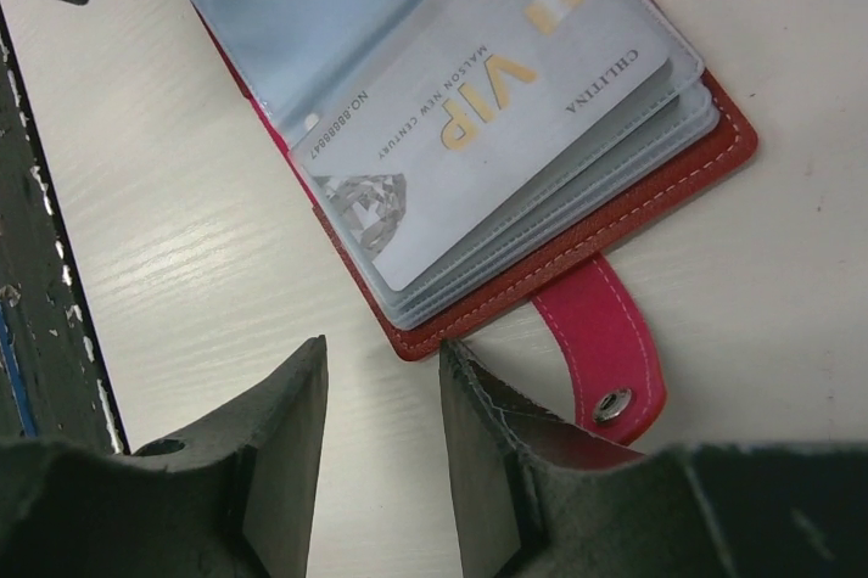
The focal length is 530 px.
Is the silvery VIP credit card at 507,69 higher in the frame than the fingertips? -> Yes.
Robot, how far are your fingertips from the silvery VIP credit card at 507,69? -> ~7.9 centimeters.
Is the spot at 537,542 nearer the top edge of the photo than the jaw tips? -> No.
